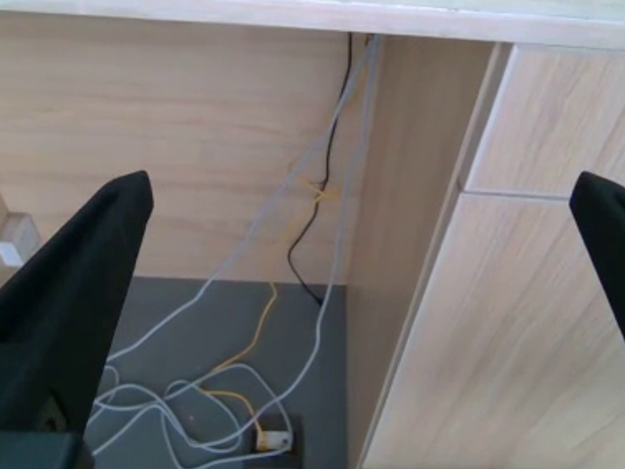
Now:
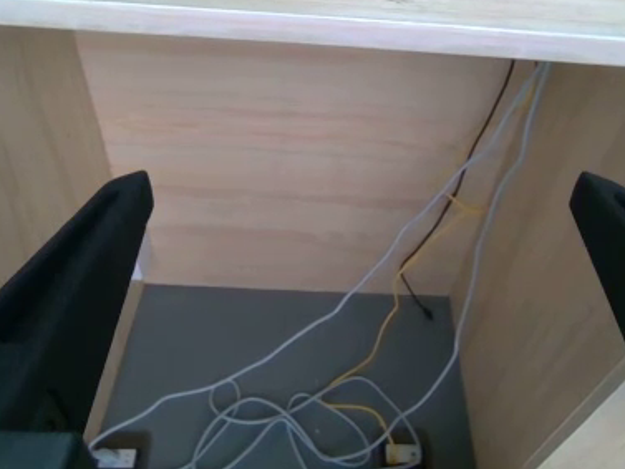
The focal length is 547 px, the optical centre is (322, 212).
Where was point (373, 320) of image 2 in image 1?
[255, 308]
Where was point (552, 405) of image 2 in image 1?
[374, 389]
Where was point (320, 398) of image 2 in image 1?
[198, 385]
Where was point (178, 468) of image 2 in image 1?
hidden
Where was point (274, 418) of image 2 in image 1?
[147, 404]
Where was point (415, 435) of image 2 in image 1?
[288, 421]
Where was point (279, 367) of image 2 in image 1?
[160, 352]
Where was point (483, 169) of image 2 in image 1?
[346, 154]
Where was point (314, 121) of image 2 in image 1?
[169, 105]
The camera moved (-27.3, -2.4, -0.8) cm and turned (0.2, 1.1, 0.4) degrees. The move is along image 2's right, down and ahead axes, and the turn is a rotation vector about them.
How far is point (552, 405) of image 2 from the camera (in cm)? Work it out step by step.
Match in image 1: (374, 389)
Lens distortion: small
Without the rotation = (374, 389) rotated by (-0.2, -1.1, -0.4) degrees = (365, 390)
Parallax in x = 365 - 552 = -187 px
Pixels from centre = 365 - 322 = 43 px
Depth = (focal length * move right - pixels from centre * move ahead) / parallax = (547 * (-27.3) - 43 * (-0.8)) / (-187) = (-14933.1 - (-34.4)) / (-187) = -14898.7 / (-187) = 79.7 cm
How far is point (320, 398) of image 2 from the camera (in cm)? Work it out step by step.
Match in image 1: (198, 385)
Lens distortion: small
Without the rotation = (198, 385) rotated by (-0.2, -1.1, -0.4) degrees = (188, 389)
Parallax in x = 188 - 320 = -132 px
Pixels from centre = 188 - 322 = -134 px
Depth = (focal length * move right - pixels from centre * move ahead) / parallax = (547 * (-27.3) - (-134) * (-0.8)) / (-132) = (-14933.1 - 107.2) / (-132) = -15040.3 / (-132) = 113.9 cm
